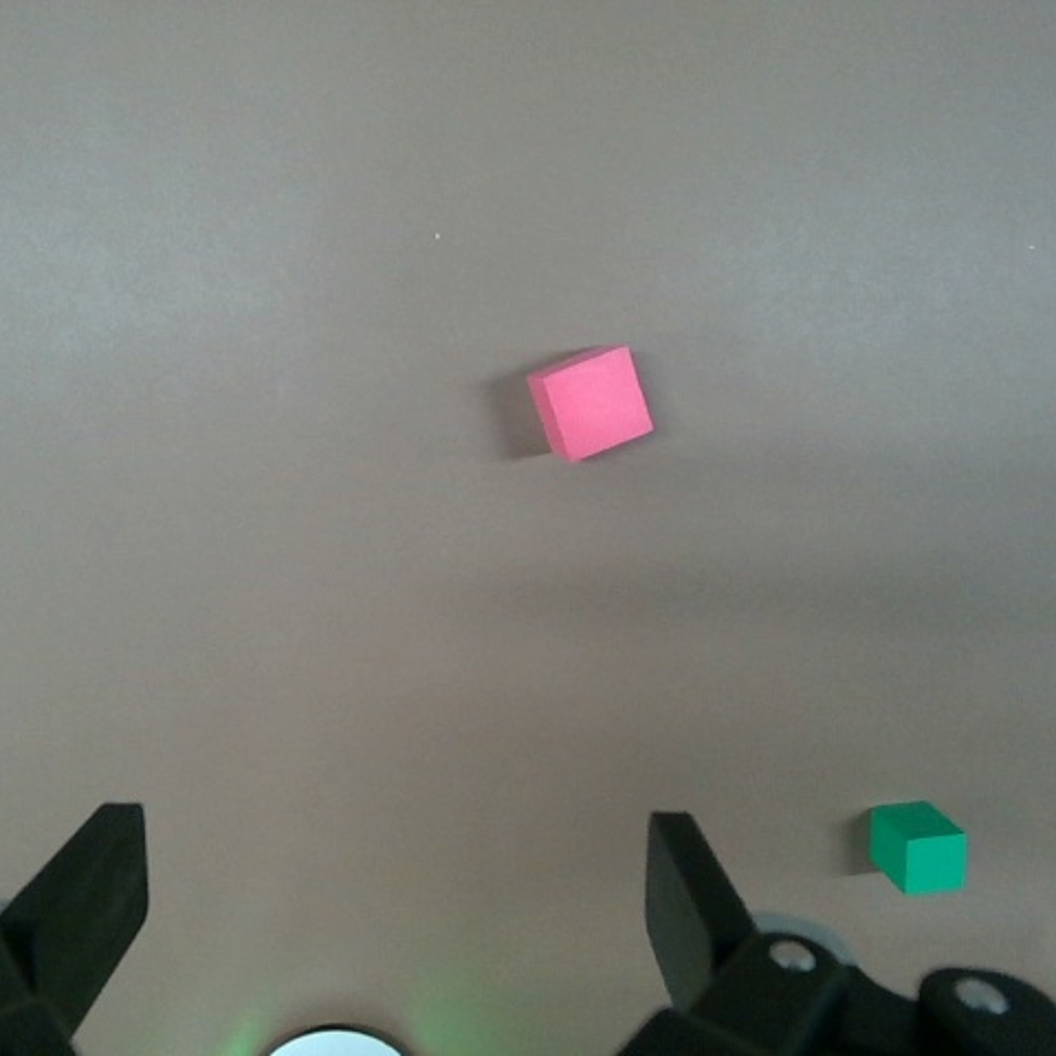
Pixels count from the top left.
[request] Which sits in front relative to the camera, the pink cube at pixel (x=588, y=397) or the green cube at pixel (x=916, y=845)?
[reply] The pink cube.
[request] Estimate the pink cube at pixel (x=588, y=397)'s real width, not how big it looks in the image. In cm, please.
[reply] 6.6 centimetres.
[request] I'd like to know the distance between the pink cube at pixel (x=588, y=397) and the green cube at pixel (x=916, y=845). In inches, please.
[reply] 17.5 inches.
